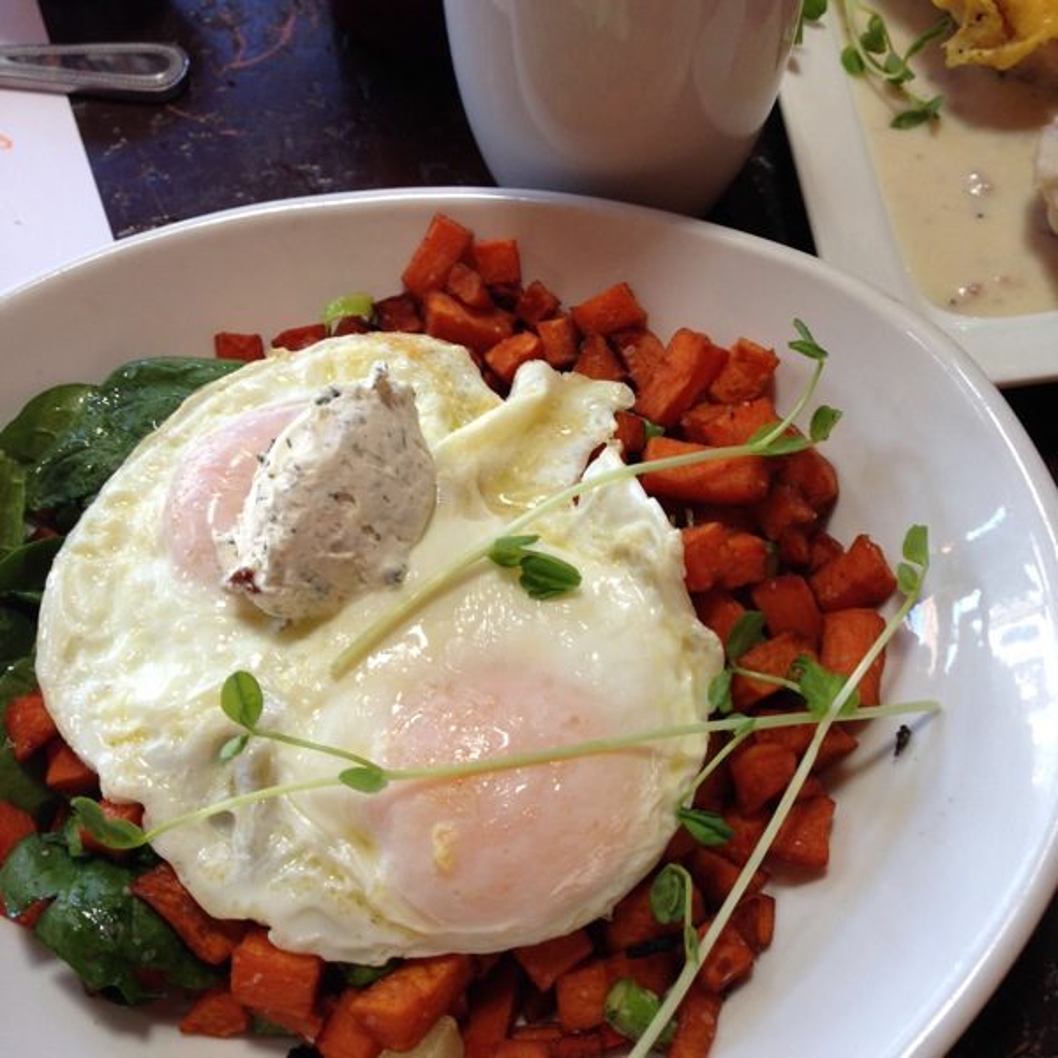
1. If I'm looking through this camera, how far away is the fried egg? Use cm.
31.1 cm.
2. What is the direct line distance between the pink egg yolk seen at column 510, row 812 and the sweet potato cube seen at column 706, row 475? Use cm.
7.6 cm.
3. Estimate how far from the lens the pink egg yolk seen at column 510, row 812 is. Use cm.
30.6 cm.
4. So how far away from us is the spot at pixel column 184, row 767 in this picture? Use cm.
31.6 cm.
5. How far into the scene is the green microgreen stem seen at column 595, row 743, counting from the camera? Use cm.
30.5 cm.
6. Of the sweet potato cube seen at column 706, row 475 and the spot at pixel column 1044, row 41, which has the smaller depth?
The sweet potato cube seen at column 706, row 475.
